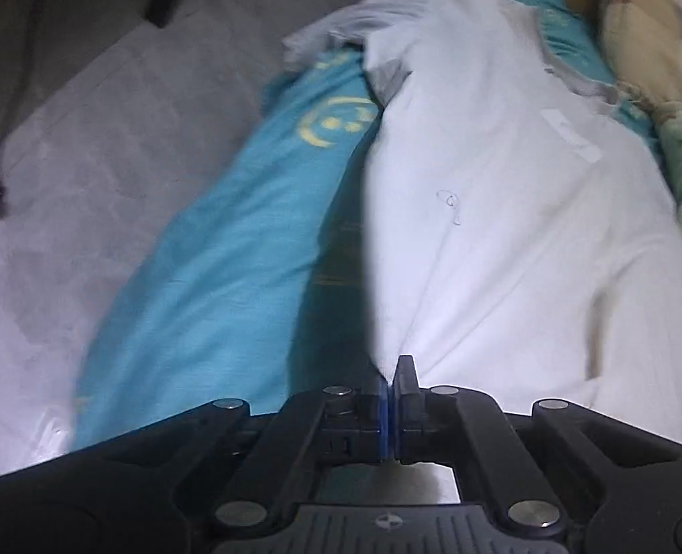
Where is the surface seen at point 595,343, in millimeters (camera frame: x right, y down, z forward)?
(200, 56, 359)

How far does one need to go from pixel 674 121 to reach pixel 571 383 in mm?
852

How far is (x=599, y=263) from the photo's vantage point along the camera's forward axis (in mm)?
413

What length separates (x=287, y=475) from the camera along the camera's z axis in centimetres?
7.3

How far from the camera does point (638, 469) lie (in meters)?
0.06

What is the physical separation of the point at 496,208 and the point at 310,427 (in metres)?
0.32

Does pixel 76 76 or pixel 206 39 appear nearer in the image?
pixel 76 76

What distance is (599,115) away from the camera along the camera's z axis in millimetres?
621

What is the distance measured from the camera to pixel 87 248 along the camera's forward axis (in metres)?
0.60

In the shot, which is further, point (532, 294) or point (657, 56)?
point (657, 56)

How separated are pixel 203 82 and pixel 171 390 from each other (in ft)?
2.41

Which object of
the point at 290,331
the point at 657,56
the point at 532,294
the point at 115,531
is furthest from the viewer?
the point at 657,56

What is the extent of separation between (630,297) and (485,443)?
41.0cm

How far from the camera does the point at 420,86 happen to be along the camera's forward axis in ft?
1.32

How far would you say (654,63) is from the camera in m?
0.90

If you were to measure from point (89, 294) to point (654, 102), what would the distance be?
115.5cm

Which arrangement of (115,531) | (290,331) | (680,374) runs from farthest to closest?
(680,374), (290,331), (115,531)

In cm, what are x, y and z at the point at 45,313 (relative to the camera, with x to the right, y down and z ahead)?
(-36.5, 5.0, 53.8)

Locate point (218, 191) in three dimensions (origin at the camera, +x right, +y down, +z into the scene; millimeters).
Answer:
(-88, -60, 350)

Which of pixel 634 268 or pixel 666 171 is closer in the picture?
pixel 634 268

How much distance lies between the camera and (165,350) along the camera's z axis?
9.77 inches

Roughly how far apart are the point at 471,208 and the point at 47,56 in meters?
0.74

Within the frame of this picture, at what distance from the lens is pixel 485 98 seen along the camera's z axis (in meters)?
0.45
